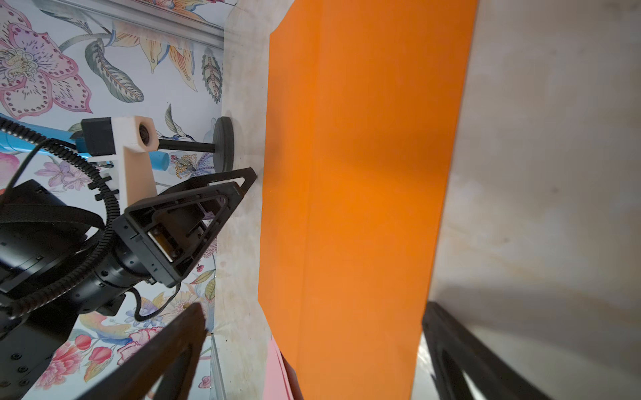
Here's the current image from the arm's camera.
Q1. What forward advance puts the fingertips level with the orange sheet at (368, 63)?
[A] 4.2 cm
[B] 13.9 cm
[C] 25.2 cm
[D] 7.7 cm
A1. [D] 7.7 cm

Q2. From the jaws, how far left or right is the orange sheet at (368, 63)?
[A] right by 2.9 cm
[B] left by 2.9 cm
A2. [A] right by 2.9 cm

